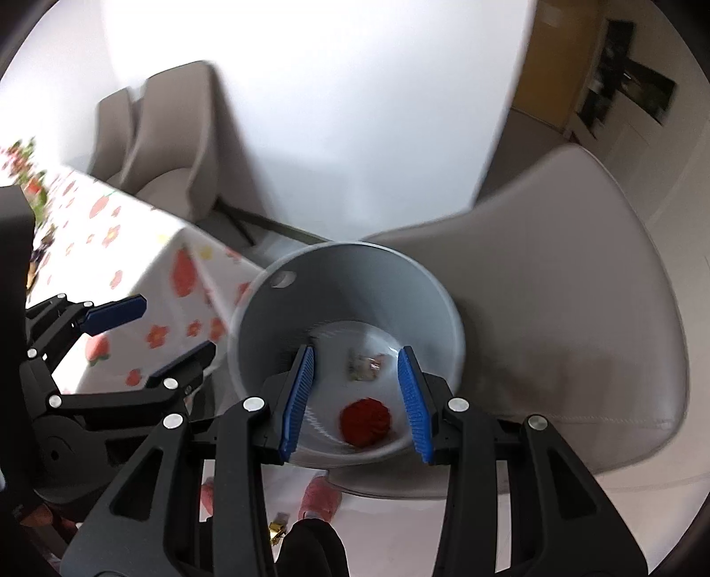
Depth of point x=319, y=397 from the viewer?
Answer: ~0.458 m.
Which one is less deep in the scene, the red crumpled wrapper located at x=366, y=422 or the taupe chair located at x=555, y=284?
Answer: The taupe chair.
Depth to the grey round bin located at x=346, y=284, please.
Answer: ~0.376 m.
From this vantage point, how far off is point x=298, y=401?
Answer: ~0.092 m.
